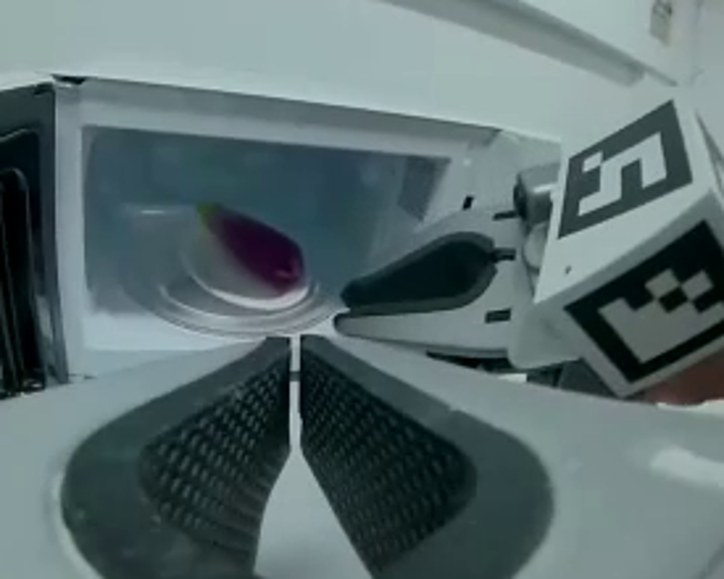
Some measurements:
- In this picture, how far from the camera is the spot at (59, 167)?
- 19.8 cm
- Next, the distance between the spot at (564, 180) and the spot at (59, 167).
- 27.9 cm
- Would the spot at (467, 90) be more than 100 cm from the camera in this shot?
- yes
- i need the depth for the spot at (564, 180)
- 15.7 cm
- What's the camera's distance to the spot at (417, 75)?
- 147.6 cm
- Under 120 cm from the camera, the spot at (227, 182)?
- yes
